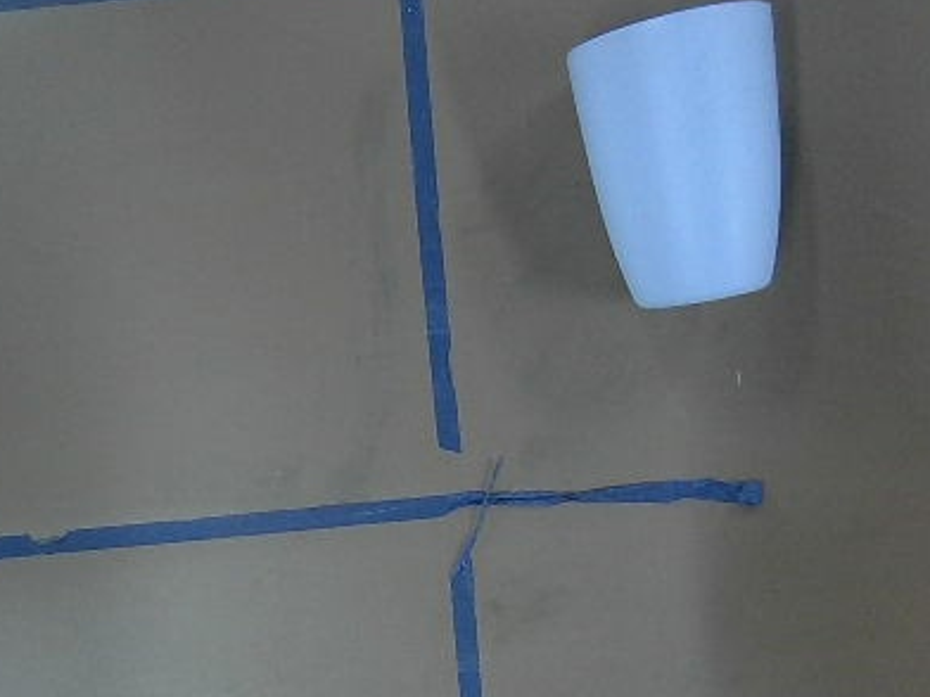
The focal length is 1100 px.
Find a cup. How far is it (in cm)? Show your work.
Position in the image: (677, 100)
Edge pixels: (664, 16), (721, 297)
Apparent span = √((721 - 664)² + (297 - 16)²) = 287 px
Physical span ≈ 10.6 cm
Depth = focal length × physical span / apparent span = 1100 × 10.6 / 287 = 40.6 cm
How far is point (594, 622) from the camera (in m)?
0.49
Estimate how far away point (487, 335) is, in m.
0.48
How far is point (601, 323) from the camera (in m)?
0.48
